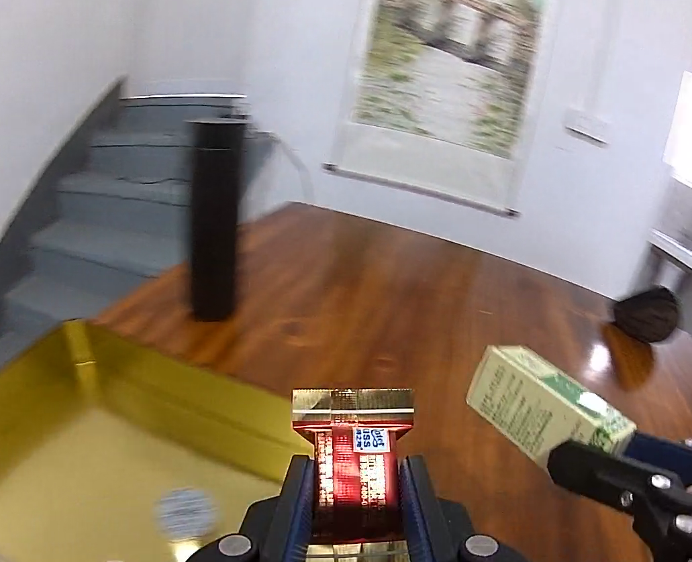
Looking at this photo, what's the depth of the surface at x=209, y=170 (inches)? Answer: The camera is 14.6 inches from the surface at x=209, y=170.
Would the surface at x=335, y=497 be more than 8.2 inches from the camera in this shot? Yes or no? Answer: no
Which one is more in the foreground, the surface at x=98, y=164 or the surface at x=458, y=109? Answer: I'd say the surface at x=458, y=109.
Estimate the camera's range to the surface at x=68, y=389. Give it in inches. Answer: Roughly 11.8 inches.
Could you tell me how far apart the surface at x=358, y=23 and the surface at x=74, y=375 really are (inches)? Answer: Just about 63.8 inches.
From the camera's viewpoint, is the surface at x=358, y=23 closer in than the surface at x=74, y=375? Yes or no? Answer: no
Estimate the true distance between the surface at x=209, y=170 and the surface at x=458, y=109. Give it in inches. Answer: Around 54.3 inches, point to point.
Could you tell me how far apart the surface at x=98, y=164 and the surface at x=335, y=497 really are (inches)? Answer: They're about 84.0 inches apart.
